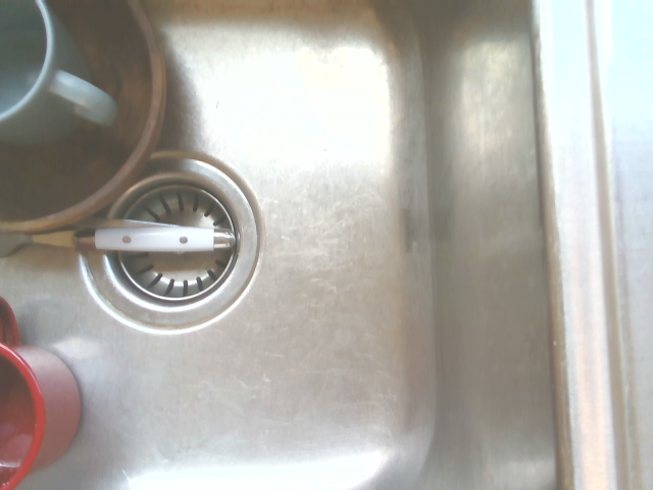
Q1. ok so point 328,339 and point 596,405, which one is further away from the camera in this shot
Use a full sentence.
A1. Given point 328,339 and point 596,405, the farther one from the lens is point 328,339.

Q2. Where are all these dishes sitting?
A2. They are in a metal kitchen sink.

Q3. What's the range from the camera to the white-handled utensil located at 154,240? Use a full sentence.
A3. The z-distance from the camera to the white-handled utensil located at 154,240 is 0.407 m.

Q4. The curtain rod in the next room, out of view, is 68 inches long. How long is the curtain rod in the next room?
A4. 68 inches

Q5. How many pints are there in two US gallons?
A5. There are 16 US pints in two US gallons.

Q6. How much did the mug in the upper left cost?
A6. I can't tell its price from the photo.

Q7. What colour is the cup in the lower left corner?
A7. Red

